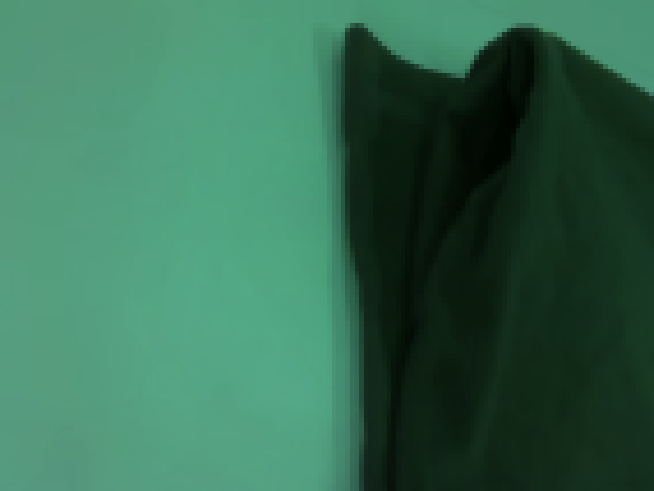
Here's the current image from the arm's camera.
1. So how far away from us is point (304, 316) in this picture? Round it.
That's 22 centimeters.
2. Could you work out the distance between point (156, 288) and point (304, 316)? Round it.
Around 5 centimeters, point to point.
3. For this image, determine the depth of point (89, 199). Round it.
It's 21 centimeters away.
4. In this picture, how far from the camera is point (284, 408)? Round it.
20 centimeters from the camera.
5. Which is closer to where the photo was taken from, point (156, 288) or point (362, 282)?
Point (156, 288) is nearer.
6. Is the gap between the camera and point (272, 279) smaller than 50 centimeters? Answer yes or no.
yes
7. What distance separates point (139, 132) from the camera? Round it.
I'd estimate 23 centimeters.
